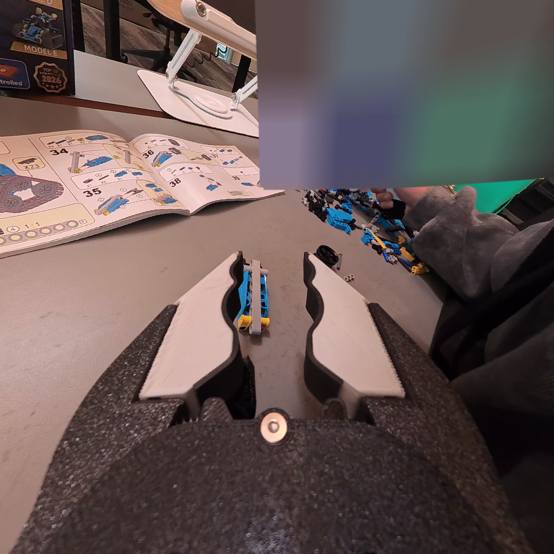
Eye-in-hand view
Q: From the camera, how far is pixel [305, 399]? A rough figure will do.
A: 0.19 m
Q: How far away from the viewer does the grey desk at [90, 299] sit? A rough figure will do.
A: 0.16 m
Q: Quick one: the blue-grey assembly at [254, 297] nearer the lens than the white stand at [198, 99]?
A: yes
